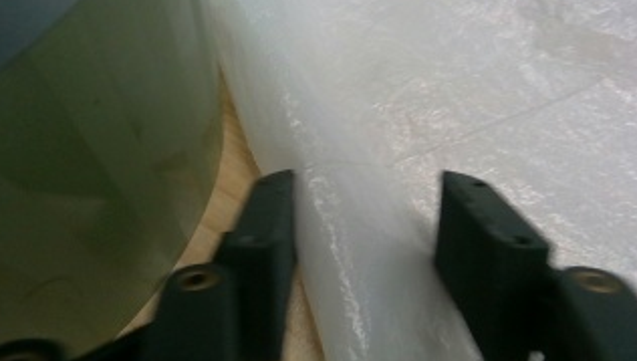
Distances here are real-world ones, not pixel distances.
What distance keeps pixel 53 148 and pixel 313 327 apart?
0.06 metres

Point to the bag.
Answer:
(527, 93)

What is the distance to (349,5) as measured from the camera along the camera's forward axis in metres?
0.16

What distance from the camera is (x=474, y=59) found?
0.15 m

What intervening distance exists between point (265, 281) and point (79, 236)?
0.115ft

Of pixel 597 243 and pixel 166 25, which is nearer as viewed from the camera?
pixel 166 25

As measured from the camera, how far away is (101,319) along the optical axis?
0.09 metres

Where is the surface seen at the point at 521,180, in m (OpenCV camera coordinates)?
(0.052, 0.000, 0.111)

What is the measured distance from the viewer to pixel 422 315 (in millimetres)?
88

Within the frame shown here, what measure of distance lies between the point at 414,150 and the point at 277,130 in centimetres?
3.6

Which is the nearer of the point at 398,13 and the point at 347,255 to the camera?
the point at 347,255

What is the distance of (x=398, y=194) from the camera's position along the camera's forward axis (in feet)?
0.34

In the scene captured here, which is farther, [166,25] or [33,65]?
[166,25]

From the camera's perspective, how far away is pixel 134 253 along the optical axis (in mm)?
94

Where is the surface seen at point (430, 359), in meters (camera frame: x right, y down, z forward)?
(0.022, 0.035, 0.084)

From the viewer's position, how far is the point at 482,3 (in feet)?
0.52

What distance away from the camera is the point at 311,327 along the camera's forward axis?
0.09 m

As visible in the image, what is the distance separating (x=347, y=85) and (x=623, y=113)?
87 mm
